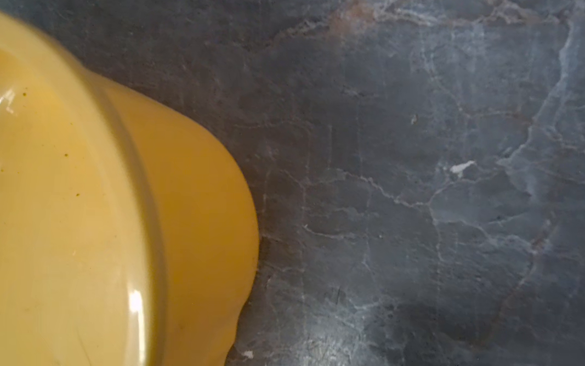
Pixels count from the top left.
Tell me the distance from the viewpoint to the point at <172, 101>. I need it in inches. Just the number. 5.8
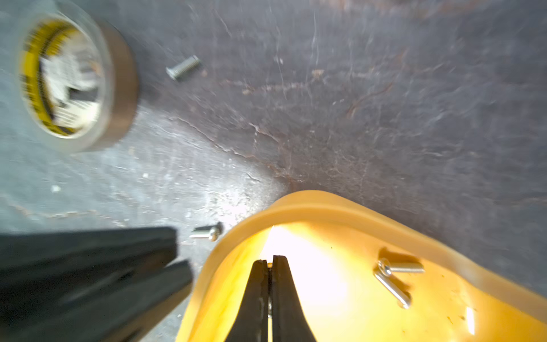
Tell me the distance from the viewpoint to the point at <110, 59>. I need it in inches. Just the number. 5.1
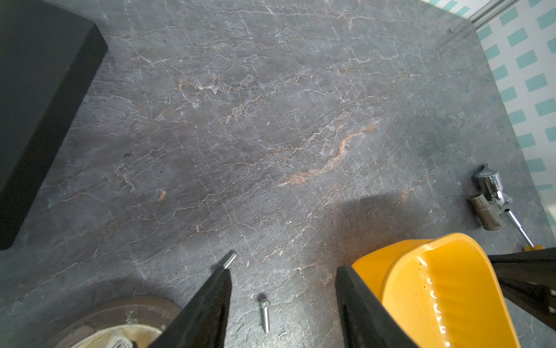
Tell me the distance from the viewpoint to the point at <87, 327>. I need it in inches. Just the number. 4.6
